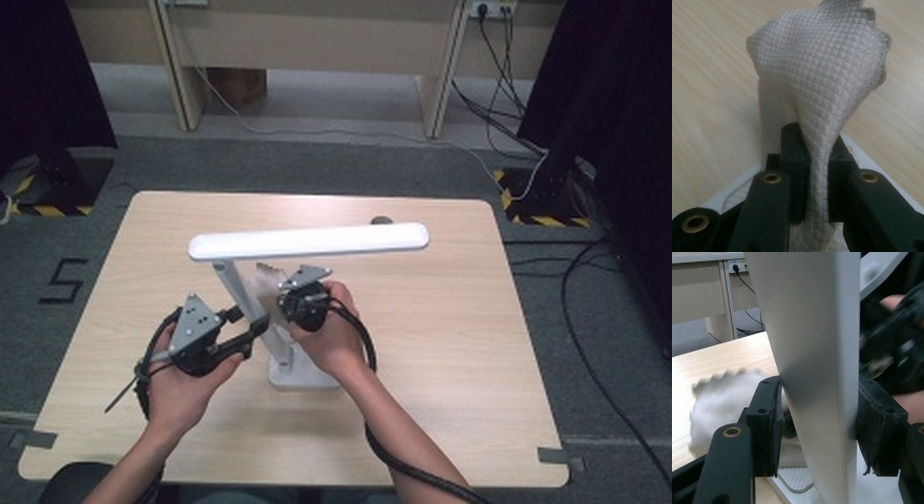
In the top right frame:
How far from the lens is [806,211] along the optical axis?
0.265ft

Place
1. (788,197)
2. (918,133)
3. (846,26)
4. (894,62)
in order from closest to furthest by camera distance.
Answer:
(788,197), (846,26), (918,133), (894,62)

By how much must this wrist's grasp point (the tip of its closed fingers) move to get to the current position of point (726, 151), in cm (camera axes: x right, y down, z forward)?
(-5.6, 1.0, 5.4)

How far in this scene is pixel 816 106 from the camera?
0.085 m

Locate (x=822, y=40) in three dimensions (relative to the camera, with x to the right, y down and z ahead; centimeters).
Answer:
(0.9, -3.3, 8.8)

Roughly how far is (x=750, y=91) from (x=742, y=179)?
0.078 m

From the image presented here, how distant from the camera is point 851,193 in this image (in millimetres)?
69

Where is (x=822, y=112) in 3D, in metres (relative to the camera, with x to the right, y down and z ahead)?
(0.009, -0.005, 0.083)

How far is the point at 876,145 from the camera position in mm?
183

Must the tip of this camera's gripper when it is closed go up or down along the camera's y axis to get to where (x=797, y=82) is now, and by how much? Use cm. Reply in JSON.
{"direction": "up", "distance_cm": 2.6}

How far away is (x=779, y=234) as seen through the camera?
1.92 inches

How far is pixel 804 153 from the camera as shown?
0.081 m

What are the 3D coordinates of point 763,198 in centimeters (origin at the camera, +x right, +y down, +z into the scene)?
(-0.9, 2.0, 6.0)

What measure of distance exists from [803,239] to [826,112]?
4.6 centimetres

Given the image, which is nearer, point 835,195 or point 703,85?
point 835,195

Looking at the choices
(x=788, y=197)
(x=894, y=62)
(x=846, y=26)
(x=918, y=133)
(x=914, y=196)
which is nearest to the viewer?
(x=788, y=197)

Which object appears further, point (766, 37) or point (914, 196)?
point (914, 196)

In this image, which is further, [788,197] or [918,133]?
[918,133]

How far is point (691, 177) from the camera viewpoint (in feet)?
0.505

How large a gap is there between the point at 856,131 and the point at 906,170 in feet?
0.153

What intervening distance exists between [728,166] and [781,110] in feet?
0.257

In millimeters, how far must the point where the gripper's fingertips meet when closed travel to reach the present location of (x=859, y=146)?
82

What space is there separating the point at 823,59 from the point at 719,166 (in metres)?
0.113

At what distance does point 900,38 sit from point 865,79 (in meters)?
0.215

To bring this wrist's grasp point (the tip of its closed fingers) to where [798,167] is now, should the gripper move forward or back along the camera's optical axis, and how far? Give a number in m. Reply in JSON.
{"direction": "back", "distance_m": 0.036}

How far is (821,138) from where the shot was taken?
3.23 inches

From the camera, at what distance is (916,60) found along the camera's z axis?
243mm
